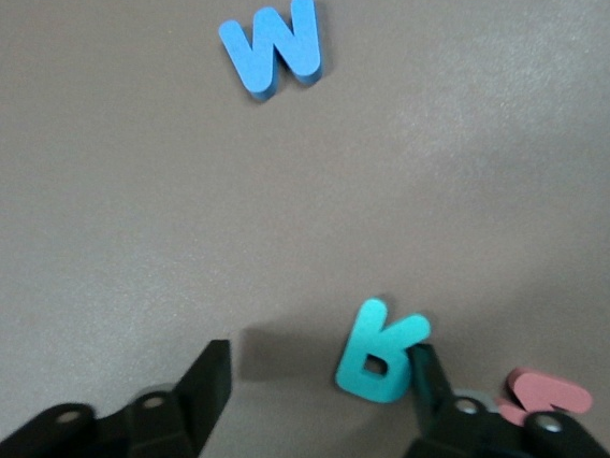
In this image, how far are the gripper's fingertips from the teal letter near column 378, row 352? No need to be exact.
32 mm

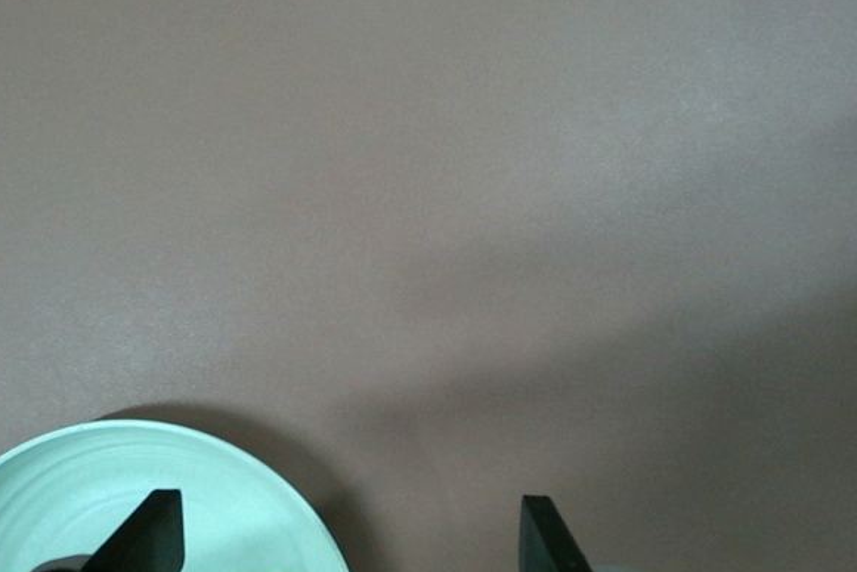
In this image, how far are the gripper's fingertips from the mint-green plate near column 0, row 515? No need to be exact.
192 mm

